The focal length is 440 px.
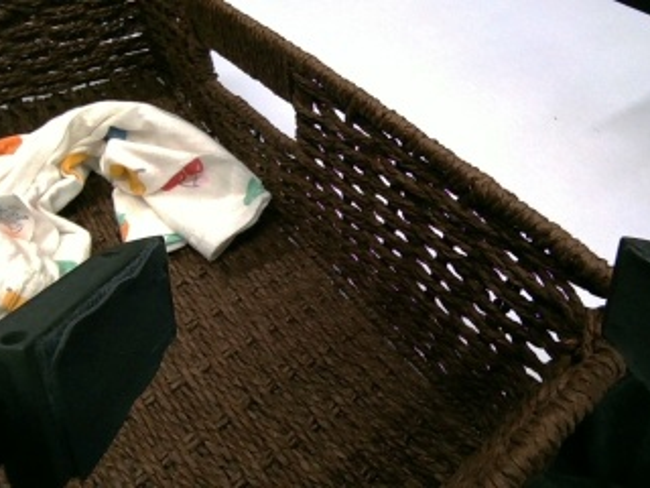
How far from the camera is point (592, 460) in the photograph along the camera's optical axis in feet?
0.631

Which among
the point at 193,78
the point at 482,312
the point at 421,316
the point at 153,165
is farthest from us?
the point at 193,78

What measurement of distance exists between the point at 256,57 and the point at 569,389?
0.582ft

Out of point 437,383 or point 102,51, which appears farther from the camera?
point 102,51

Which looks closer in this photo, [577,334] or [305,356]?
[577,334]

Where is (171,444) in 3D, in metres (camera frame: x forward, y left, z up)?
(0.190, 0.064, -0.085)

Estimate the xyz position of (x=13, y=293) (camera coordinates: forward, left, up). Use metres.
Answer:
(0.202, 0.136, -0.022)

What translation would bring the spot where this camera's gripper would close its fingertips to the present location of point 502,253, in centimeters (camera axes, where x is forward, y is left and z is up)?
(2.6, -3.9, -0.1)

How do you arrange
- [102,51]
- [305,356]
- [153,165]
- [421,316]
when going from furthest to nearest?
[102,51] → [153,165] → [305,356] → [421,316]

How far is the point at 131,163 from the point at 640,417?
294mm

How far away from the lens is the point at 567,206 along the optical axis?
293 mm

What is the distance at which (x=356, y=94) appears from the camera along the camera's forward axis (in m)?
0.159

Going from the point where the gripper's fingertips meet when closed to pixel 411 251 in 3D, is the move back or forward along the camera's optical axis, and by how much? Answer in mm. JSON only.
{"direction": "forward", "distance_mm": 67}

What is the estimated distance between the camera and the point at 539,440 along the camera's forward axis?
4.02 inches

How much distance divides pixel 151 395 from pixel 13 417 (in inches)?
6.12

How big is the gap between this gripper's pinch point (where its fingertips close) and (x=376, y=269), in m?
0.098

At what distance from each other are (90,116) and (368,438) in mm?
229

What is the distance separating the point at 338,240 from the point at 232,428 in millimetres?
99

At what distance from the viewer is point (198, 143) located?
0.834ft

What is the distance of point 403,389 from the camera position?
0.682ft

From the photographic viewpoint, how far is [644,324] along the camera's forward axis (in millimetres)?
74

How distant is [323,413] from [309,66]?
14.9cm

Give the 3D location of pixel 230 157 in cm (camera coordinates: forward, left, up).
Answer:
(25.4, 5.3, 4.9)

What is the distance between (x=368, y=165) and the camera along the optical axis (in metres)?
0.173

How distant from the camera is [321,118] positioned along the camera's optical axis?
7.19 inches

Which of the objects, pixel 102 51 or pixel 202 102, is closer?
pixel 202 102

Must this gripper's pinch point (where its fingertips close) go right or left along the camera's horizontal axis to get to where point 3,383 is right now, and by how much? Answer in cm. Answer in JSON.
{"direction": "left", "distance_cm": 5.8}
